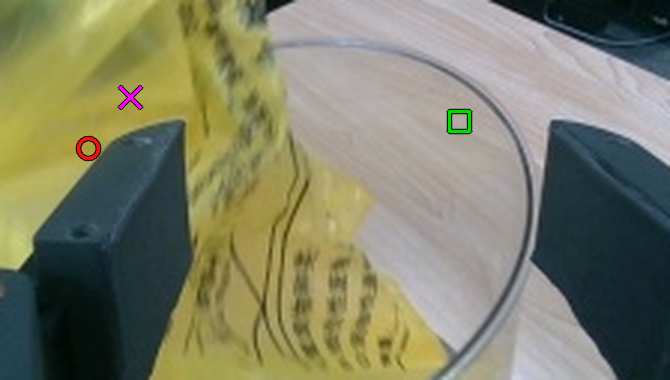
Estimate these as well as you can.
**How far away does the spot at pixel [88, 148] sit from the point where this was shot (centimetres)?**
14.9 cm

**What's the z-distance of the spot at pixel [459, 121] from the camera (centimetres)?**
21.7 cm

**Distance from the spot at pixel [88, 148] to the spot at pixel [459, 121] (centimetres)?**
12.0 cm

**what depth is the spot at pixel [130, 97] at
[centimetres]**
14.7 cm

